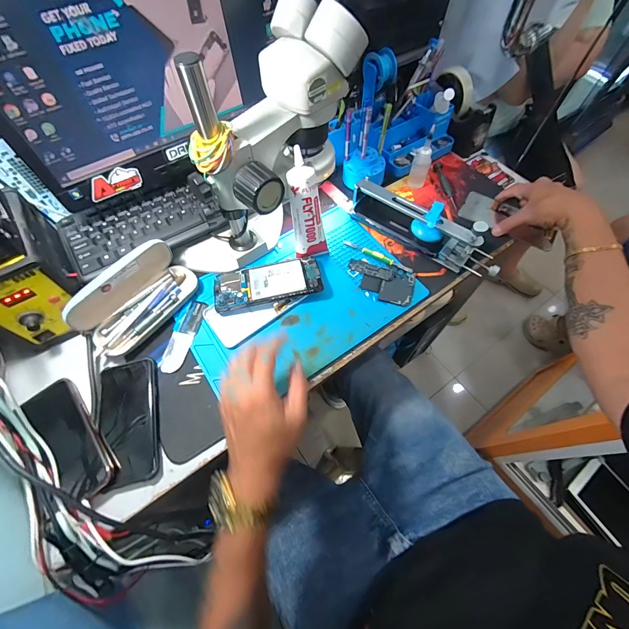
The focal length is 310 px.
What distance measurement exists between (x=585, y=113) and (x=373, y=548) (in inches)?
71.42

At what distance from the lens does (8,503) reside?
352mm

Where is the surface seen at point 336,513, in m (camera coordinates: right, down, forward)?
(0.034, 0.310, 0.490)

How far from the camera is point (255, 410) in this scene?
0.996 ft

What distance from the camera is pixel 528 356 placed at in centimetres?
120.4

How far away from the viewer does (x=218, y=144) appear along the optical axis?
0.346 m

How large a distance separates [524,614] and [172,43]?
2.494ft

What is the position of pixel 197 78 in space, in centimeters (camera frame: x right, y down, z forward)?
(-11.2, -22.6, 30.2)

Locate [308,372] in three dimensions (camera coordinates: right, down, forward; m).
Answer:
(-0.008, 0.078, 0.422)

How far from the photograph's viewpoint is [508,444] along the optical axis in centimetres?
63.7

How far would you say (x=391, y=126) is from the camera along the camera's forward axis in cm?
60.8

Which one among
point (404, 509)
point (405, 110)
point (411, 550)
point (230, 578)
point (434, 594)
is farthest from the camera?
point (405, 110)

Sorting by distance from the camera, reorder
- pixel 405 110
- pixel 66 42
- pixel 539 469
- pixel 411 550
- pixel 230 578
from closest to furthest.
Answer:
pixel 230 578, pixel 66 42, pixel 411 550, pixel 405 110, pixel 539 469

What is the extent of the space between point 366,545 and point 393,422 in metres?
0.183

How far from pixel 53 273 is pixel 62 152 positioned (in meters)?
0.150

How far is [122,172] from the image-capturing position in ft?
1.433

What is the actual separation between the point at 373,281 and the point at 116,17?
1.412 ft

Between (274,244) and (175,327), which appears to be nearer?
(175,327)

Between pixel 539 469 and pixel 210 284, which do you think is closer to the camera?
pixel 210 284

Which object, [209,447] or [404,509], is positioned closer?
[209,447]

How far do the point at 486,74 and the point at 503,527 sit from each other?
776 mm

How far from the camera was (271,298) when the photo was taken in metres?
0.456

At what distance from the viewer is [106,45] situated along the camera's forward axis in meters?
0.345
